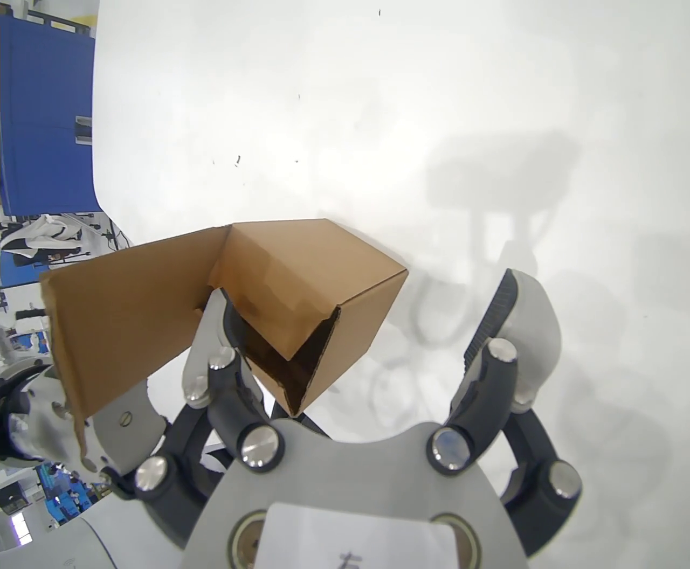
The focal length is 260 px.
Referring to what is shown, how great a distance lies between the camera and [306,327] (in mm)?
115

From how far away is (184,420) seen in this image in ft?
0.238

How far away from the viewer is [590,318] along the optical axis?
0.129 metres

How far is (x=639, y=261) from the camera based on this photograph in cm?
11.6

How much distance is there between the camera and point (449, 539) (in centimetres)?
4.3

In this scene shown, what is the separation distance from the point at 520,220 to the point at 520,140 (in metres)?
0.040

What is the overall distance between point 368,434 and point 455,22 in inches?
11.53

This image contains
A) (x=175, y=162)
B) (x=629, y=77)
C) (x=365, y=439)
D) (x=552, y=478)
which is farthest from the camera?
(x=175, y=162)

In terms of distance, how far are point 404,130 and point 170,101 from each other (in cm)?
30.7

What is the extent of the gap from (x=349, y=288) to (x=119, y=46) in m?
0.551

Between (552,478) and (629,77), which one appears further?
(629,77)

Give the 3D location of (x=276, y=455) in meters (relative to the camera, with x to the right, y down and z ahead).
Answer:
(-0.018, 0.039, 0.053)

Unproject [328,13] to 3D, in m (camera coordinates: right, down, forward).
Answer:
(-0.022, -0.180, 0.168)

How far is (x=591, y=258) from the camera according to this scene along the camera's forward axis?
125mm

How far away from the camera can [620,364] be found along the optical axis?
12.6cm

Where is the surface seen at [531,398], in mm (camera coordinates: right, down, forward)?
(52, 38, 77)

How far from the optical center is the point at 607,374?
0.425 ft

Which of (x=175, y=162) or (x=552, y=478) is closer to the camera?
(x=552, y=478)

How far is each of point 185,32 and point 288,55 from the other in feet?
0.578

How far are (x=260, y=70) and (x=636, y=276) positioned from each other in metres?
0.289

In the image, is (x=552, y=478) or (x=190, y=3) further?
(x=190, y=3)

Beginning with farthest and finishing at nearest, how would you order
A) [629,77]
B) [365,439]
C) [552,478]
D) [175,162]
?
1. [175,162]
2. [365,439]
3. [629,77]
4. [552,478]

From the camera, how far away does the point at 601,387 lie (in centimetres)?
13.2
